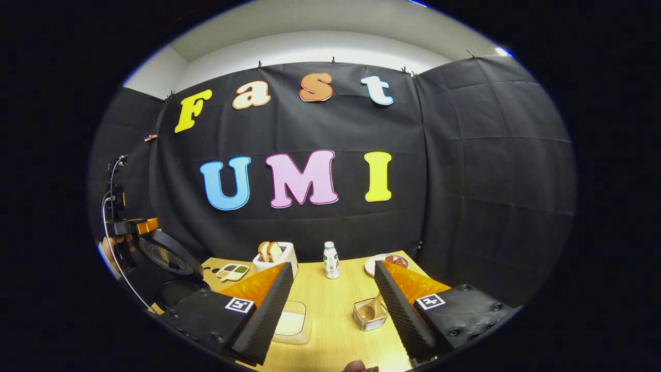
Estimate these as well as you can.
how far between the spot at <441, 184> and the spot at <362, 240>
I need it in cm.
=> 63.9 centimetres
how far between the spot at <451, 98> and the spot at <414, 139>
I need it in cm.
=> 48.1 centimetres
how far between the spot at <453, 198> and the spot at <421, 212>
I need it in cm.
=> 24.2 centimetres
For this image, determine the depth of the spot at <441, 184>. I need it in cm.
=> 88.9 centimetres
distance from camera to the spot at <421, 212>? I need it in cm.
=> 96.1 centimetres
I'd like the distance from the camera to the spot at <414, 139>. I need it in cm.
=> 92.8 centimetres
